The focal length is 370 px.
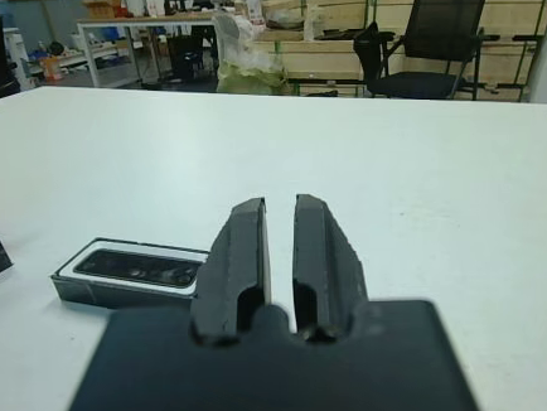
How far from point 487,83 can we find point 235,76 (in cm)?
160.1

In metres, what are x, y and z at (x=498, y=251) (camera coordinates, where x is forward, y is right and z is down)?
(0.285, 0.174, 0.036)

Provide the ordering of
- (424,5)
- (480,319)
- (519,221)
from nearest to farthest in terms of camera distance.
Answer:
(480,319), (519,221), (424,5)

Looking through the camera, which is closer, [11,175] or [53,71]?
[11,175]

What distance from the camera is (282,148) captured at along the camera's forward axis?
0.494m

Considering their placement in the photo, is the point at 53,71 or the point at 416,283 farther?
the point at 53,71

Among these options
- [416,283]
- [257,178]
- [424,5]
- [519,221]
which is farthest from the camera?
[424,5]

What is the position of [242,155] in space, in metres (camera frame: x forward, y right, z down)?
(0.477, -0.039, -0.063)

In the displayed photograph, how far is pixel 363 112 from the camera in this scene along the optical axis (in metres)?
0.611

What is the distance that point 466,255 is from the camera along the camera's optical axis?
284mm

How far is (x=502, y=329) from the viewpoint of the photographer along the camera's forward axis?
0.721 ft

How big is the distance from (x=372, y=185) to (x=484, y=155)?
0.520ft

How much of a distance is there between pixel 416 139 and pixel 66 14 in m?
5.011

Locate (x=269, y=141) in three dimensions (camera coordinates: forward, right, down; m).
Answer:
(0.516, -0.006, -0.087)

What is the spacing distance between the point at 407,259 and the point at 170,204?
22.8 cm

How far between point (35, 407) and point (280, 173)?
30.6cm

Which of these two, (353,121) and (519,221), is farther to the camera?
(353,121)

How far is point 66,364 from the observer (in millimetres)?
212

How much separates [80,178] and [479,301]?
1.392 ft

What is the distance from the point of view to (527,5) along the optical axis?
2.122 m

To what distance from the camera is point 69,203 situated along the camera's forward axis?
0.387 metres

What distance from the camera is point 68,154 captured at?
509 millimetres

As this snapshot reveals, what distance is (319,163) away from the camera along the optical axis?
1.461ft
